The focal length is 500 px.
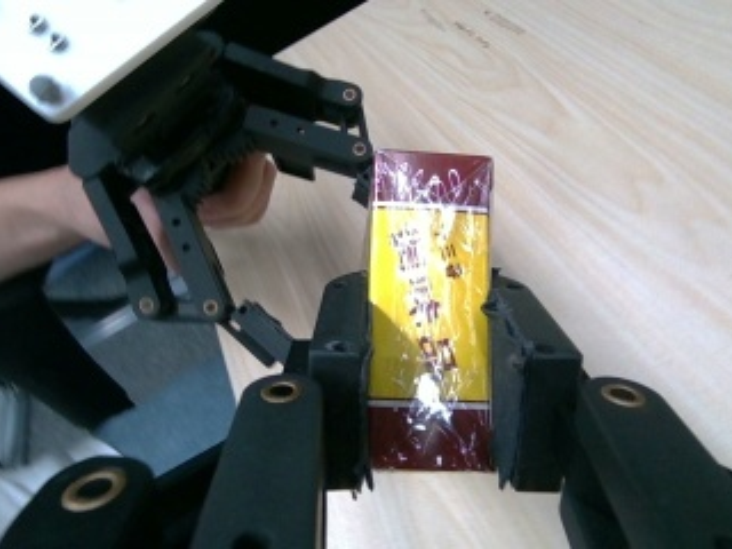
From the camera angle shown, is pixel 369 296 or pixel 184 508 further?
pixel 369 296

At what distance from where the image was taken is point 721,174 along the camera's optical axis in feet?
0.82

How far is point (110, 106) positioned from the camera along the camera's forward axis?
6.50 inches

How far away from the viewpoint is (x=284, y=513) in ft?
0.17

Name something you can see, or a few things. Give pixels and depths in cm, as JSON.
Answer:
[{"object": "plastic-wrapped box", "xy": [433, 229], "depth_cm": 10.2}]

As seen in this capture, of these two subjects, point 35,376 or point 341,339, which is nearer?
point 341,339

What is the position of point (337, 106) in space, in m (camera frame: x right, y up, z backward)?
(-0.011, 0.064, -0.189)

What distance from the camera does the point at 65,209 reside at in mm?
255

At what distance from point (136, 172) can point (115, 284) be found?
134.3cm

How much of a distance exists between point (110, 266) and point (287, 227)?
128.4 centimetres

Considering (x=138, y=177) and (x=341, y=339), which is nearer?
(x=341, y=339)

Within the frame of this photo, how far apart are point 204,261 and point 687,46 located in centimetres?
32.0

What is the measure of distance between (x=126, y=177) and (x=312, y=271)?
0.455 ft

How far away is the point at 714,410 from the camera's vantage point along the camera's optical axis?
0.641 feet

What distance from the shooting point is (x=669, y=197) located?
254 mm

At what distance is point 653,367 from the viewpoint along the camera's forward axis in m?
0.21

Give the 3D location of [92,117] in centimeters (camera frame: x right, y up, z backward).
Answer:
(-9.0, 5.2, -16.5)

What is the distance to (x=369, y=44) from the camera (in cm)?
43.2
